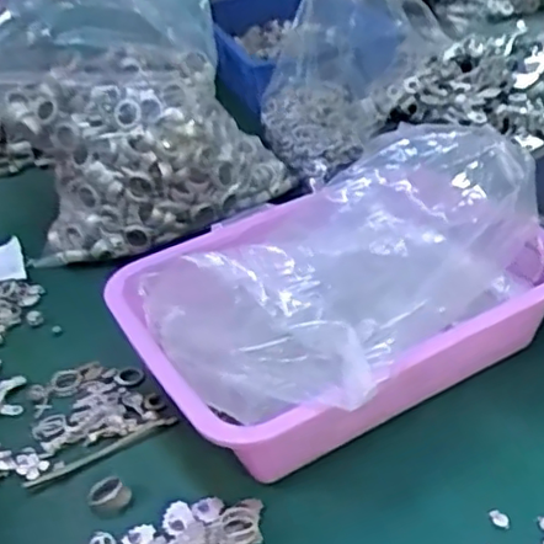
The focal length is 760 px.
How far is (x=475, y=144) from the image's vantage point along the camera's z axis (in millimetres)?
534

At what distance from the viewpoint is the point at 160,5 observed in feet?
2.260

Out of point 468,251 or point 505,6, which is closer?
point 468,251

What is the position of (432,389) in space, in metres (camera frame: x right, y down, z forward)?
(0.113, 0.083, 0.525)

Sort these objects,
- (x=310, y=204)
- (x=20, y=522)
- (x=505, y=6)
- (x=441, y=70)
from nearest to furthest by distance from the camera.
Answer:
(x=20, y=522), (x=310, y=204), (x=441, y=70), (x=505, y=6)

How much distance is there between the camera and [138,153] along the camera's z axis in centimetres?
64.7

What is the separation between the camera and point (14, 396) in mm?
574

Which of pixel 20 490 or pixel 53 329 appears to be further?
pixel 53 329

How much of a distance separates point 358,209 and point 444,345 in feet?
0.486

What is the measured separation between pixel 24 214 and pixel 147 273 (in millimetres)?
297

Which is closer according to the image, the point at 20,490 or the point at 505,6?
the point at 20,490

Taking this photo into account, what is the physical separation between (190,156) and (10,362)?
0.743 ft

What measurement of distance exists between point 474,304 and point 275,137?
1.316ft

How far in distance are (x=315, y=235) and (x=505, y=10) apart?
0.748 meters

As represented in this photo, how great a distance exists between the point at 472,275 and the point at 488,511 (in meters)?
0.153

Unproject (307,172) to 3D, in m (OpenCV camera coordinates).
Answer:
(0.037, -0.102, 0.789)

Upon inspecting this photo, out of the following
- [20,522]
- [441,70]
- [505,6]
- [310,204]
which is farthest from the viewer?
[505,6]

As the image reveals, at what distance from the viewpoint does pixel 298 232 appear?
59.1 cm

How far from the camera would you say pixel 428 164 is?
1.840 ft

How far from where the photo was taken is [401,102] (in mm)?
901

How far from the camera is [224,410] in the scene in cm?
44.4

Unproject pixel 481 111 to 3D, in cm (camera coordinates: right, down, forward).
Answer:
(24.7, -18.8, 89.2)

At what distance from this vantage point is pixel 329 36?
3.195 feet
